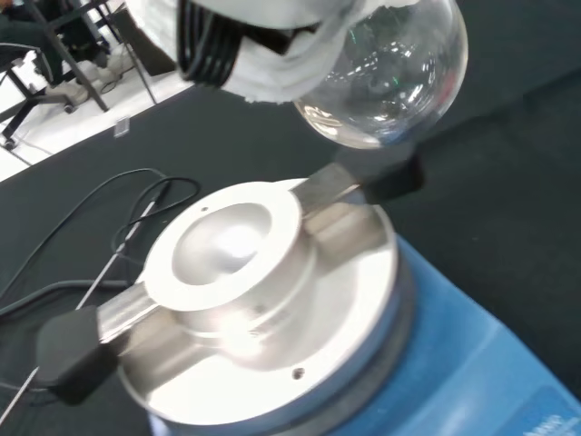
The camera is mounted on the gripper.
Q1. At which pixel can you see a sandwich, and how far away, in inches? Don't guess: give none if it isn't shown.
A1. none

